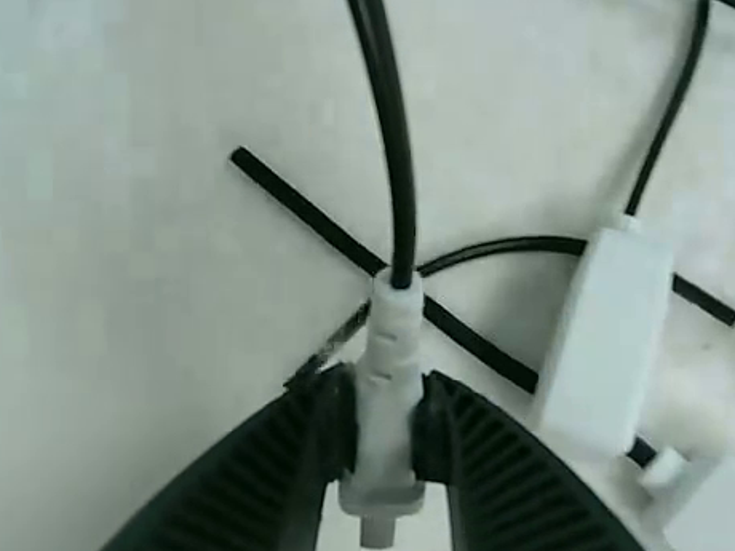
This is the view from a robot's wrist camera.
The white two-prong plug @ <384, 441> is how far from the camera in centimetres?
12.7 centimetres

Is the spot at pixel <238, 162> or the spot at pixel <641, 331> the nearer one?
the spot at pixel <641, 331>

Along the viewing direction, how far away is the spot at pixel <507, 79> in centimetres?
20.0 centimetres

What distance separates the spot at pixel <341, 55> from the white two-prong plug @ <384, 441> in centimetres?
12.4 centimetres

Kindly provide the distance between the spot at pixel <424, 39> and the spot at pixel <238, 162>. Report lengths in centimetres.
6.2 centimetres

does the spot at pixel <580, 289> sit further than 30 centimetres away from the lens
no

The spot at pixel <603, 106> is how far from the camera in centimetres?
19.4 centimetres

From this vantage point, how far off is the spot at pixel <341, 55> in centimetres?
21.0 centimetres

